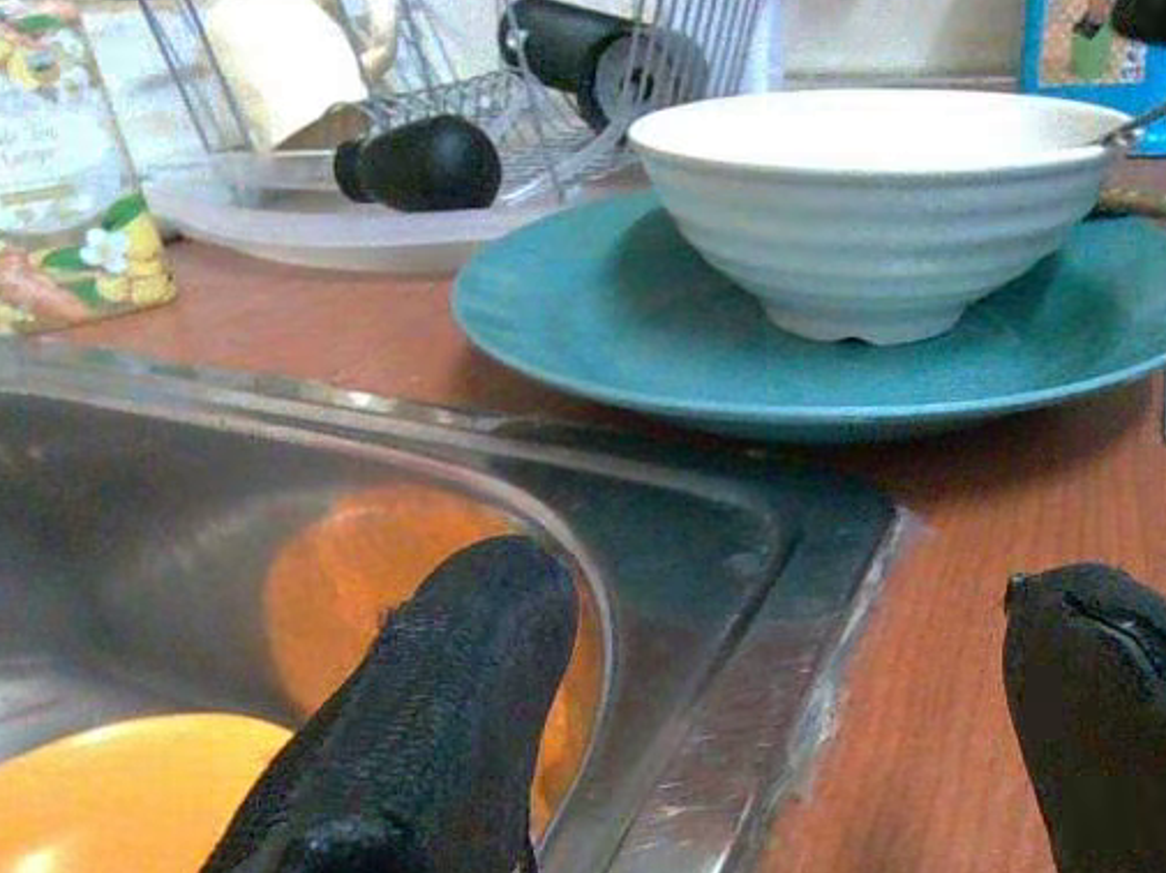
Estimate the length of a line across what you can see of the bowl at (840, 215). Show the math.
Actual size ≈ 12.1 cm
Edges: (673, 215), (1084, 215)
Apparent size = 1084 - 673 = 411 px
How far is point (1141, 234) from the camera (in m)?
0.310
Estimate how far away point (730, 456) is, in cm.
25.8
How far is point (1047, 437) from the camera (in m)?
0.266
